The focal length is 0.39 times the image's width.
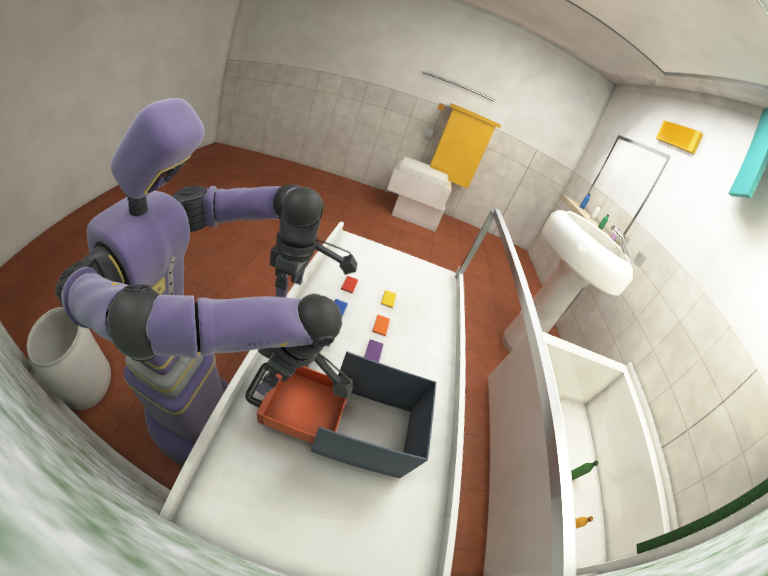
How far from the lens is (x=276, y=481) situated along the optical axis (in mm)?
447

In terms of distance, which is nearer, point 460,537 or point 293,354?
point 293,354

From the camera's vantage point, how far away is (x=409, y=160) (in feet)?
9.67

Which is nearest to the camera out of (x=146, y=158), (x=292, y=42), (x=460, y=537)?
(x=146, y=158)

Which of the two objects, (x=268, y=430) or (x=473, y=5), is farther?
(x=473, y=5)

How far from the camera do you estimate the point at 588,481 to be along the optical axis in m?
1.19

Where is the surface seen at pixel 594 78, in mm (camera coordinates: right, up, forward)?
(2391, 2380, 2176)

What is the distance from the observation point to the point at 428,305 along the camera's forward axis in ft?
3.18

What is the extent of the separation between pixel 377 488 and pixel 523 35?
383.2 cm

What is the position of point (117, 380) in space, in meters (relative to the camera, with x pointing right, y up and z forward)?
(-1.316, -0.457, 1.000)

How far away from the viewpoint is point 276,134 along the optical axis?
336.4 cm

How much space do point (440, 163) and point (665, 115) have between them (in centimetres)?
235.7

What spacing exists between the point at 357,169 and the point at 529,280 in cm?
243.9

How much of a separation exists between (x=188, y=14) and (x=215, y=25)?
0.52m

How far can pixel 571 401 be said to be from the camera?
164.9cm

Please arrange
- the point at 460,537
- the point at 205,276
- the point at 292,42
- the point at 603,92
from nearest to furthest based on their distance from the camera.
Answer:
the point at 460,537
the point at 205,276
the point at 603,92
the point at 292,42

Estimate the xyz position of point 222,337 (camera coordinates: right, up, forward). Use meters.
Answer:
(-0.165, -0.051, 0.271)

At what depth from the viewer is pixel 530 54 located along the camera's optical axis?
225.0 cm

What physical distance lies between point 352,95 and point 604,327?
11.335 ft

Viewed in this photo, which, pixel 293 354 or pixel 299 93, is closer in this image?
pixel 293 354

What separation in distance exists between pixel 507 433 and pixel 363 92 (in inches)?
137.53

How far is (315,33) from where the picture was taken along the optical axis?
250.4 centimetres

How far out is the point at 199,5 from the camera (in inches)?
68.54
